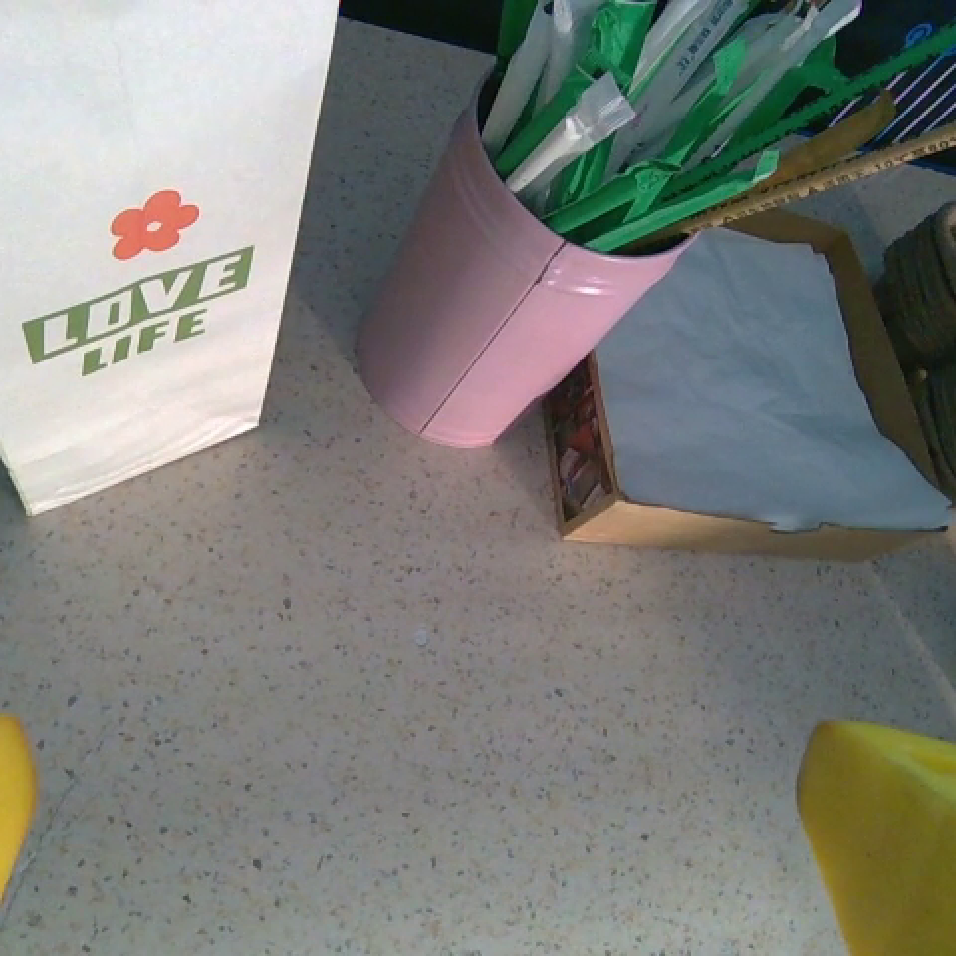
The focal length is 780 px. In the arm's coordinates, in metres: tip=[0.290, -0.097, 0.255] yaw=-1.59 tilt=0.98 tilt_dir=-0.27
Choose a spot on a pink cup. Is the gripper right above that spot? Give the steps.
Pink cup: pixel (492, 307)
Going straight down, the gripper lands at: (201, 829)
Gap right in the picture: about 0.079 m
Gap up in the picture: about 0.188 m
Picture right, in the arm's axes = (cos(yaw), sin(yaw)) = (cos(-1.59), sin(-1.59)) = (-0.019, -1.000)
Picture up, in the arm's axes = (-sin(yaw), cos(yaw)) = (1.000, -0.019)
Move = gap right * picture right + gap up * picture up = 0.079 * (-0.019, -1.000) + 0.188 * (1.000, -0.019) = (0.186, -0.083) m
Goal = tip + move = (0.290, -0.097) + (0.186, -0.083) = (0.476, -0.180) m
Length of the move = sqrt(0.186^2 + (-0.083)^2) = 0.204 m
Lined up (within 0.02 m)? 0.204 >= 0.02, so no
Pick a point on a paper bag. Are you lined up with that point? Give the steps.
Paper bag: pixel (86, 168)
Going straight down, the gripper lands at: (201, 829)
Gap right in the picture: about -0.063 m
Gap up in the picture: about 0.134 m
Picture right, in the arm's axes = (cos(yaw), sin(yaw)) = (cos(-1.59), sin(-1.59)) = (-0.019, -1.000)
Picture up, in the arm's axes = (-sin(yaw), cos(yaw)) = (1.000, -0.019)
Move = gap right * picture right + gap up * picture up = -0.063 * (-0.019, -1.000) + 0.134 * (1.000, -0.019) = (0.135, 0.060) m
Goal = tip + move = (0.290, -0.097) + (0.135, 0.060) = (0.425, -0.037) m
Length of the move = sqrt(0.135^2 + 0.060^2) = 0.148 m
Lined up (within 0.02 m)? 0.148 >= 0.02, so no
